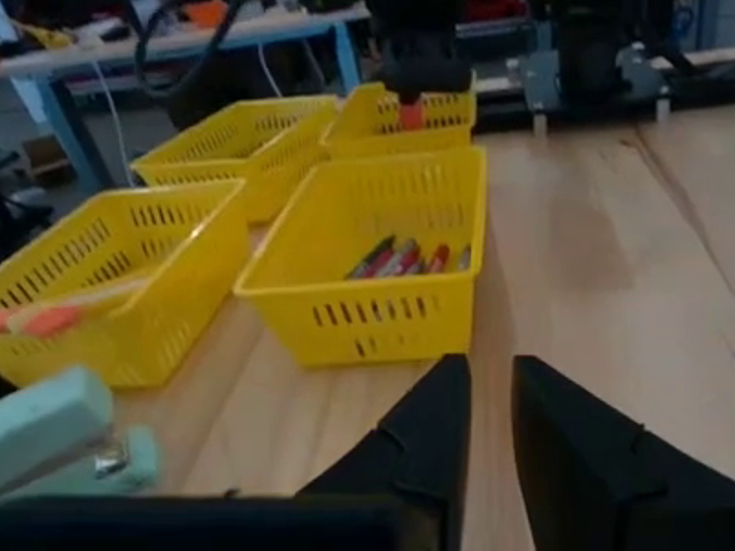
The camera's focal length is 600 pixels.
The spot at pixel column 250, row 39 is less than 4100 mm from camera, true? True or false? true
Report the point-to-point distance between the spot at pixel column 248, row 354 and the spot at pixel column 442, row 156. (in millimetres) Estimated: 167 mm.
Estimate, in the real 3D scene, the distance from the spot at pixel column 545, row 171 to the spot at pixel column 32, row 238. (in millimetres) Roughly 2682 mm in a straight line.
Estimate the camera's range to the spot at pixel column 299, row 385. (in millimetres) I'd estimate 300 mm.
